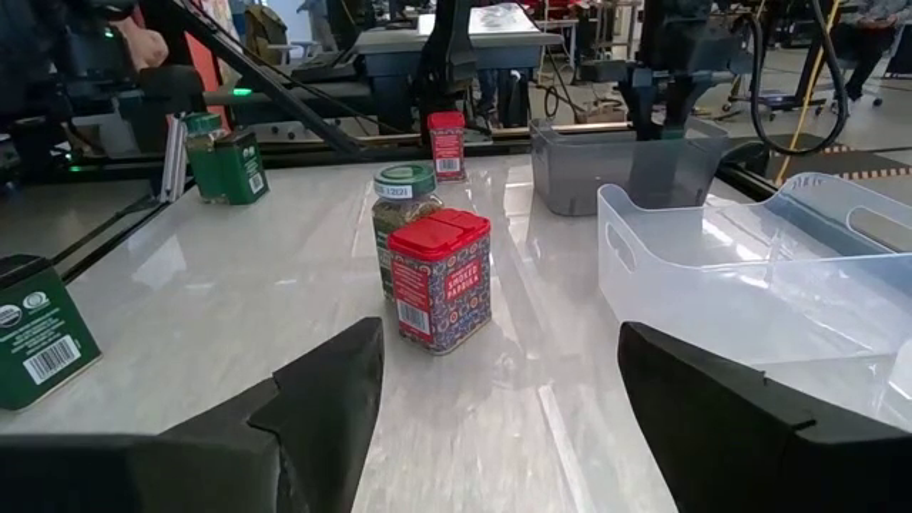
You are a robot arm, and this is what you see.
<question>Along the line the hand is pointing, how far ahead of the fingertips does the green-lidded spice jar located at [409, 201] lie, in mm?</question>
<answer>224</answer>
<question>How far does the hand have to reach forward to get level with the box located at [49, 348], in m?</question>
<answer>0.158</answer>
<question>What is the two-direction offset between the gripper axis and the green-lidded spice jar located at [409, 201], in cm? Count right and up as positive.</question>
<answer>-4.6, -2.1</answer>
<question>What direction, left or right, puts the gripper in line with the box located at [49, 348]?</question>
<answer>left</answer>
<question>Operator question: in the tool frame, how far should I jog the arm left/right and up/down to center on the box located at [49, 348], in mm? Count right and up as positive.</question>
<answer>-274, -101</answer>
